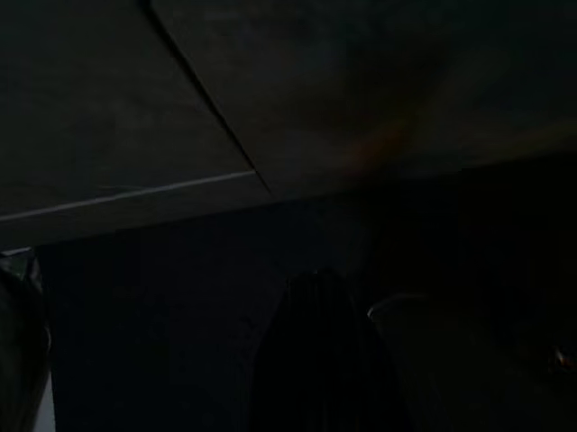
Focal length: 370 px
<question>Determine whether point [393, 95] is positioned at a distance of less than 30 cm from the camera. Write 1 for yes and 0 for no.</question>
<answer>1</answer>
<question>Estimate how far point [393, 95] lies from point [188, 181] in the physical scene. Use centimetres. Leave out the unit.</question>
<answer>16.6</answer>
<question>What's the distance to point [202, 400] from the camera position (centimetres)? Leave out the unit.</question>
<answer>47.7</answer>
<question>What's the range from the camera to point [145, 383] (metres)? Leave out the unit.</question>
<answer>0.482</answer>
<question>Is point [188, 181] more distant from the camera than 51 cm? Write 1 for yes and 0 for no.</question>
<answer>0</answer>
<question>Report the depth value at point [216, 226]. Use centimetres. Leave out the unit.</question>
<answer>48.5</answer>
